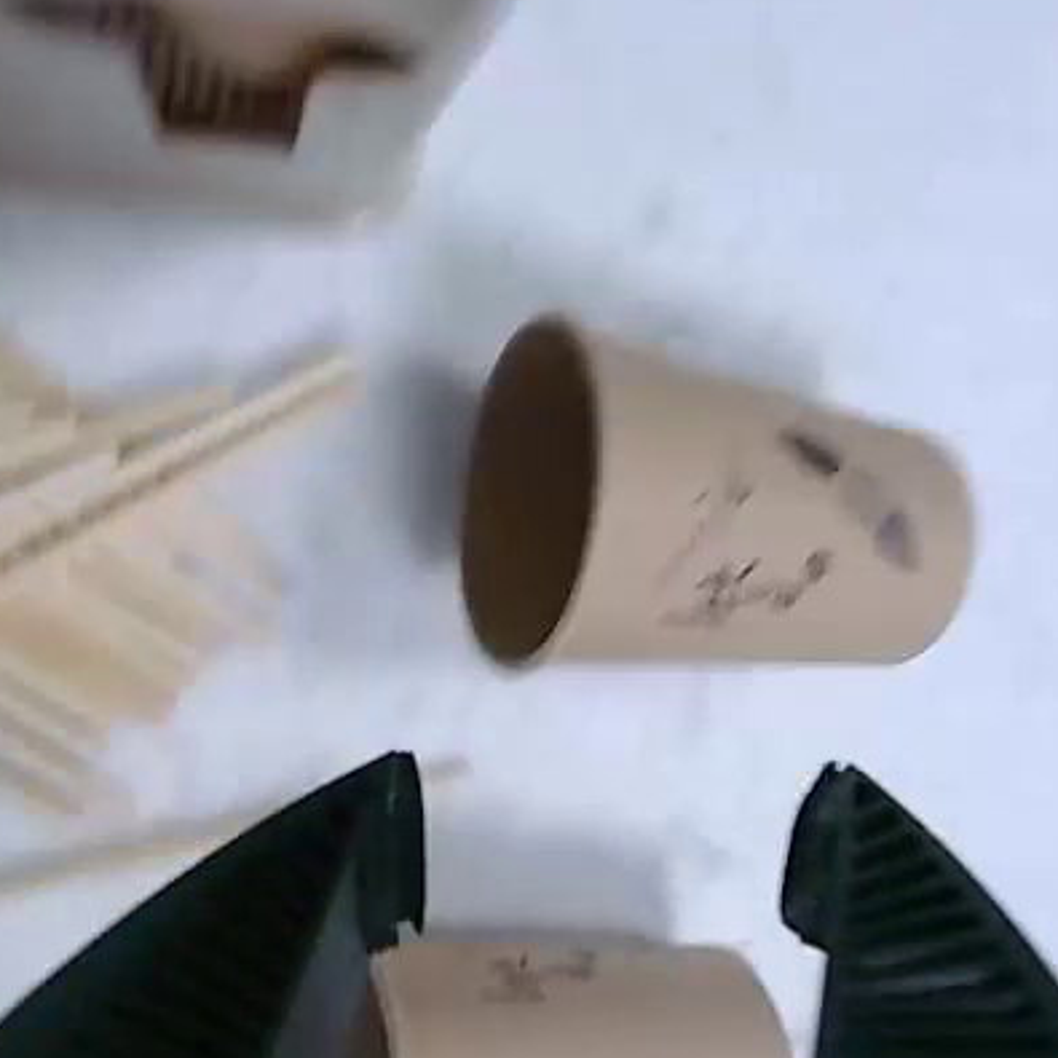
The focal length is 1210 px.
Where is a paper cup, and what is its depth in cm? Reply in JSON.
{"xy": [670, 512], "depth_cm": 20.5}
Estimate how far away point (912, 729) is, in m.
0.30
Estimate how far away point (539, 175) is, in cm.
26.8
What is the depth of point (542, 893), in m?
0.29
